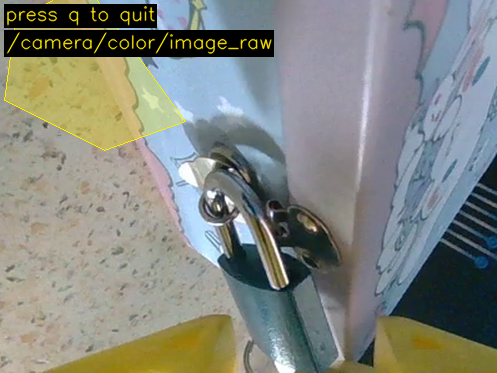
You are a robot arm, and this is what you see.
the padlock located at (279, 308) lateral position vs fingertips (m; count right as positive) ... -0.005
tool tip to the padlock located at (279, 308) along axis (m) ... 0.007
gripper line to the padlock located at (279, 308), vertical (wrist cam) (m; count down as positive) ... -0.002
